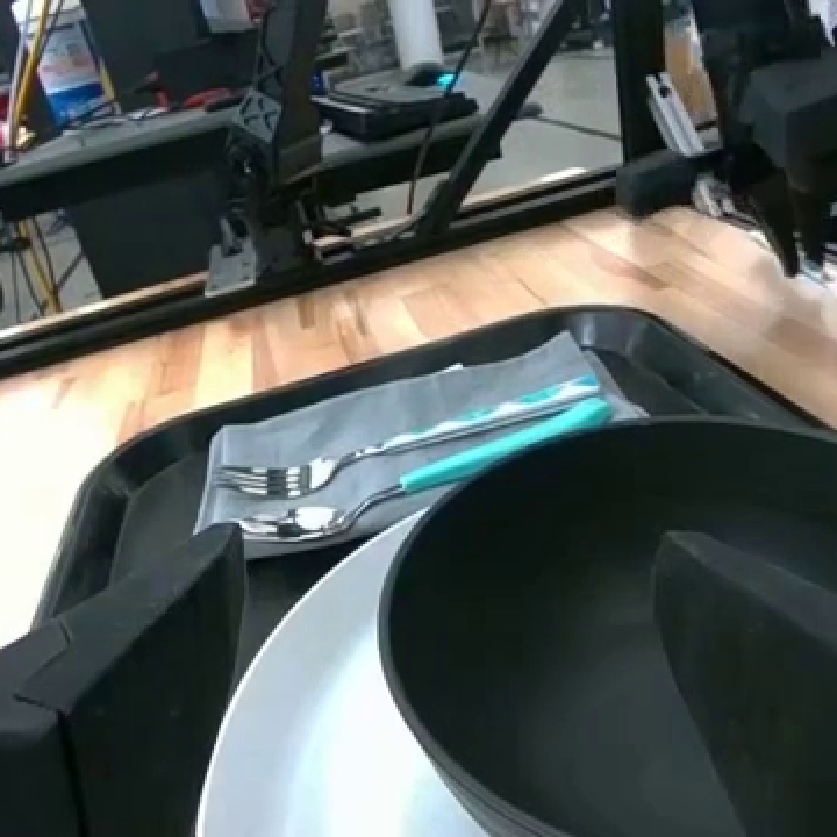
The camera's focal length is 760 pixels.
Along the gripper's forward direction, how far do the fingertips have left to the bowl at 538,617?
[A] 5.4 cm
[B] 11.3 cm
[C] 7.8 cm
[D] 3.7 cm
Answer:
B
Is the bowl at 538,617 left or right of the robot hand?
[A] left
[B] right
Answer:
B
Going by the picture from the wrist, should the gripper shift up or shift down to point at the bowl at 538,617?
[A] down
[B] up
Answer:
A
